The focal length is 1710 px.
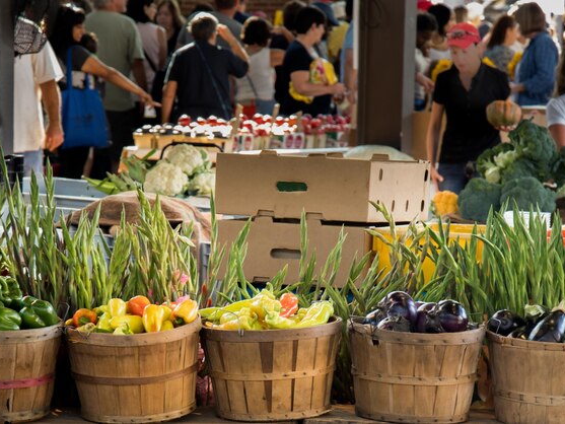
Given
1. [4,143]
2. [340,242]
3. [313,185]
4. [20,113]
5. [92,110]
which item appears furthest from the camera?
[92,110]

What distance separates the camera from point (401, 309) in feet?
11.9

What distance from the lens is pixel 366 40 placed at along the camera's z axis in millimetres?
9383

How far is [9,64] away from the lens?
320 inches

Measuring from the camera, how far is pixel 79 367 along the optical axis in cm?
359

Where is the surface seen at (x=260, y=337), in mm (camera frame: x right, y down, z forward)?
(-46, 261, 3569)

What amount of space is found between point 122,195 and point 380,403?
9.33 feet

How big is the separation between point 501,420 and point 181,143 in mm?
5599

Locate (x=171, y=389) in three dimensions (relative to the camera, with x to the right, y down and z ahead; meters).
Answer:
(-0.23, 0.37, 3.58)

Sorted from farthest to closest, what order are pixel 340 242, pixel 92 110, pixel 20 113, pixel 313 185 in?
pixel 92 110 → pixel 20 113 → pixel 313 185 → pixel 340 242

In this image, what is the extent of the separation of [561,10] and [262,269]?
3.11 metres

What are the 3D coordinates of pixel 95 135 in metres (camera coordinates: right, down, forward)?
(-1.27, -0.52, 11.66)

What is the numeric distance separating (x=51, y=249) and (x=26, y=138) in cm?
598

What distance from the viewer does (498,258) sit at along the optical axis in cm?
394

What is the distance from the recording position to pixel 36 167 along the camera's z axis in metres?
9.92

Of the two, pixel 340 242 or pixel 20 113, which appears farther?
pixel 20 113

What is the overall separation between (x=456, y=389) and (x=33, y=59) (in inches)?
257

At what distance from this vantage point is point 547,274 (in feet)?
12.5

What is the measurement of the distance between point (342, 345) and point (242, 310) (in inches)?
15.4

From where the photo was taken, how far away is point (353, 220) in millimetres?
5426

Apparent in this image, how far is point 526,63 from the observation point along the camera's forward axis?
13.3 meters

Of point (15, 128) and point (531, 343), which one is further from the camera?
point (15, 128)

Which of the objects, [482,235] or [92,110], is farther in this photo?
[92,110]
